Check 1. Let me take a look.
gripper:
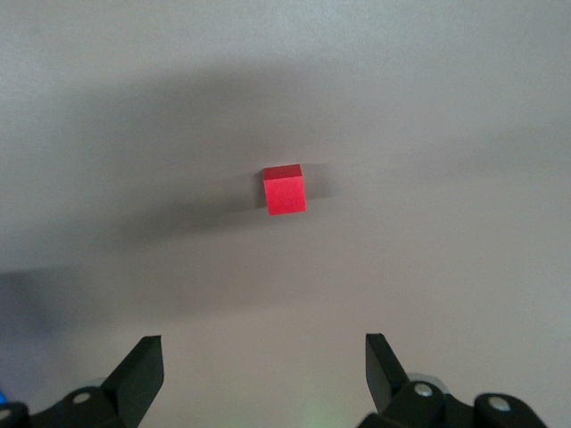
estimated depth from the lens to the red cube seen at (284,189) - 12 inches
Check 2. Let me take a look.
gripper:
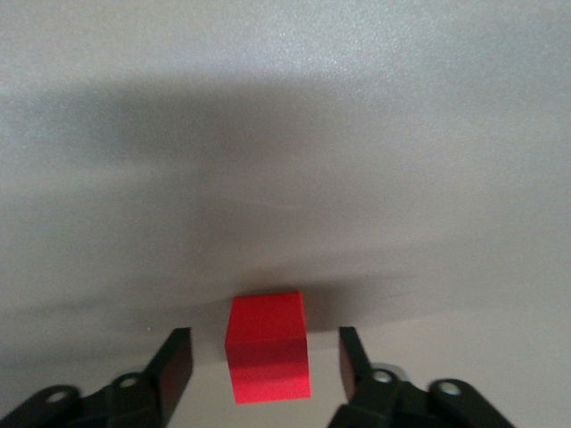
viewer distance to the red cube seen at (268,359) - 6 inches
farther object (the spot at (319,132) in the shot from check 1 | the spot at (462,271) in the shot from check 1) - the spot at (462,271) in the shot from check 1
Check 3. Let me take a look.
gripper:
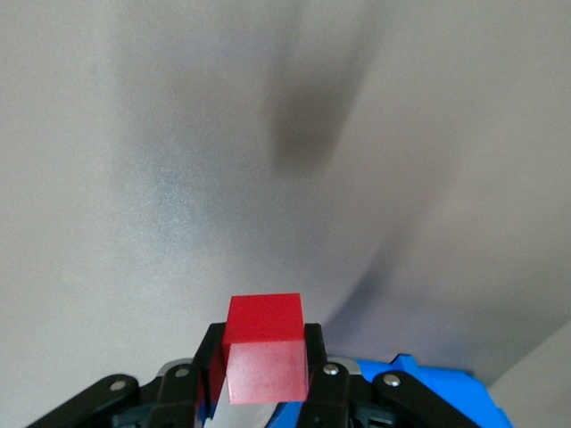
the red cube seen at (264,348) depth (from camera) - 6 inches
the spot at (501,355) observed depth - 16 inches
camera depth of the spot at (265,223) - 10 inches
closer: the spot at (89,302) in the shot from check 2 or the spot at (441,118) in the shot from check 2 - the spot at (441,118) in the shot from check 2
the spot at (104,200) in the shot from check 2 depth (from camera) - 6 inches
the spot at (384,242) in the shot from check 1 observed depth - 15 inches
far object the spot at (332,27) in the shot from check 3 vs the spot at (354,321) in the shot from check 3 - the spot at (354,321) in the shot from check 3
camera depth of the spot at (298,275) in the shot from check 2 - 7 inches
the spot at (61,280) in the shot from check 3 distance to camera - 10 inches
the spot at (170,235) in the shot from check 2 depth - 6 inches
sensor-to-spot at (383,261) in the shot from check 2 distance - 7 inches
